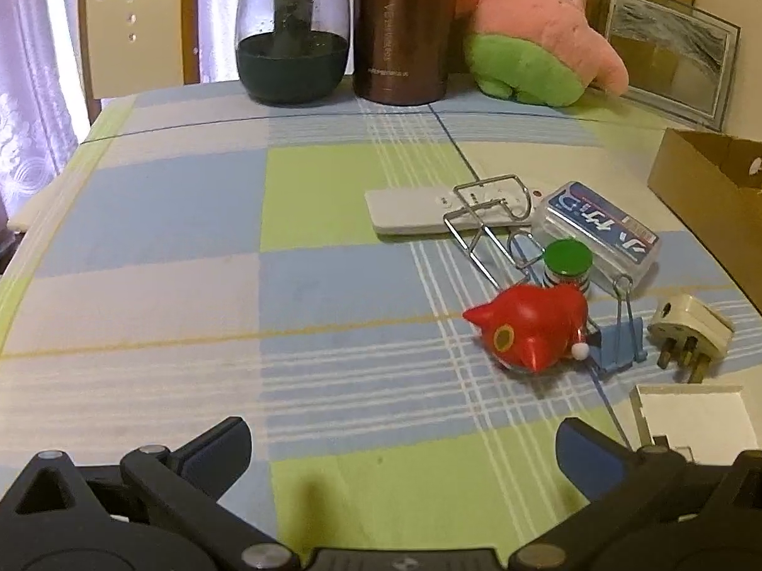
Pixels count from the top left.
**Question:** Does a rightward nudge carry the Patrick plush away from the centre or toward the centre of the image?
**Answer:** away from the centre

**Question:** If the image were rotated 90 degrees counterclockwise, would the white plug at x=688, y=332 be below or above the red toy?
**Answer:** above

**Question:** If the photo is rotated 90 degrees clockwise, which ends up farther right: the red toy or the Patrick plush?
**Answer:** the Patrick plush

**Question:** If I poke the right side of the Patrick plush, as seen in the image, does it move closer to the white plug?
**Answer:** no

